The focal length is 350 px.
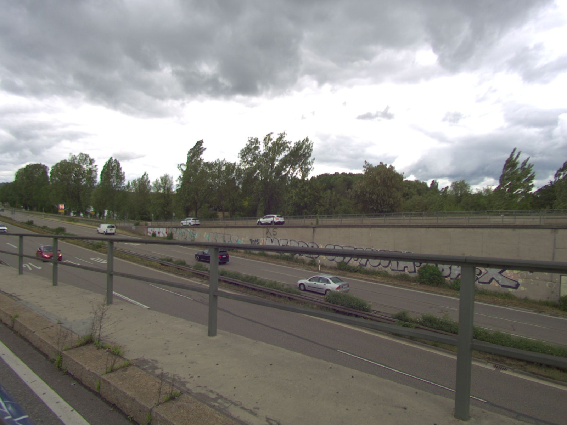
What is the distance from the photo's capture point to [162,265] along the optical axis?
118 ft

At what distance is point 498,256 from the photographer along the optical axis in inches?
1153

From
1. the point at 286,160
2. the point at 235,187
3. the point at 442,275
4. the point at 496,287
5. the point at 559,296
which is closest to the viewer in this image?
the point at 559,296

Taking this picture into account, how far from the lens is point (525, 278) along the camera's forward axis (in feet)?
92.4

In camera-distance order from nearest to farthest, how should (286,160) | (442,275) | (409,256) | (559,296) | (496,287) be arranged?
(559,296) → (496,287) → (442,275) → (409,256) → (286,160)

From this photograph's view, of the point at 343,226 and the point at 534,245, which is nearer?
the point at 534,245

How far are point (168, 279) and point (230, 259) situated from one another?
323 inches

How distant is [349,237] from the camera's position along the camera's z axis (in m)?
38.0

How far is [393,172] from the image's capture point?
46.3 m

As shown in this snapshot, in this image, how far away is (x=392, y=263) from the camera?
35.0 meters

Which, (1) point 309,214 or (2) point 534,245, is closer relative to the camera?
(2) point 534,245

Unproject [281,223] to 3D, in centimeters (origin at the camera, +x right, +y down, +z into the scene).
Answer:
(-33, 144, 4835)

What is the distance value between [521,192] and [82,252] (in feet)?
178

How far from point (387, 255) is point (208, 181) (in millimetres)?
44427

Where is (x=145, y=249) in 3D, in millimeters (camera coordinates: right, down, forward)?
(-20349, 5223, 51392)

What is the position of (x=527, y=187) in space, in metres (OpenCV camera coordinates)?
(28.32, -2.87, 41.92)

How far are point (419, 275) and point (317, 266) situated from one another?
11.3 meters

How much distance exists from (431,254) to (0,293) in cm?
3229

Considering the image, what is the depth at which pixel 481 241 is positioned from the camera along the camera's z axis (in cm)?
3011

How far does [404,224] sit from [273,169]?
94.0 ft

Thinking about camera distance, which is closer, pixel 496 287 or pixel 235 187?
pixel 496 287

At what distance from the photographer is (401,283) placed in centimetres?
3274

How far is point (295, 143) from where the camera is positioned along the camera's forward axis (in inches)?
2510
